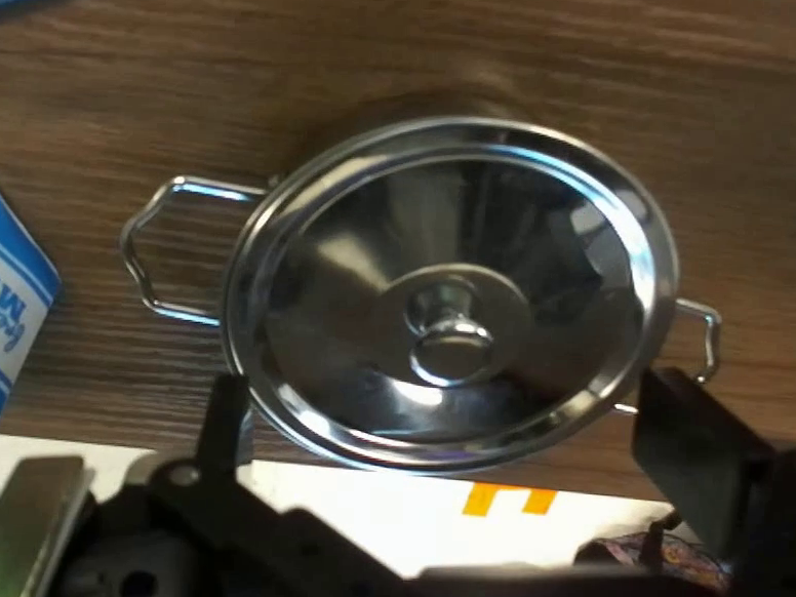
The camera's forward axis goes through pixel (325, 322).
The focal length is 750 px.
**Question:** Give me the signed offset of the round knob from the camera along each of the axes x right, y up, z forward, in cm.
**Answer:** (3.0, -0.6, 17.8)

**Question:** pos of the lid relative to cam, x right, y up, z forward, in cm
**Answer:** (2.9, 0.9, 17.0)

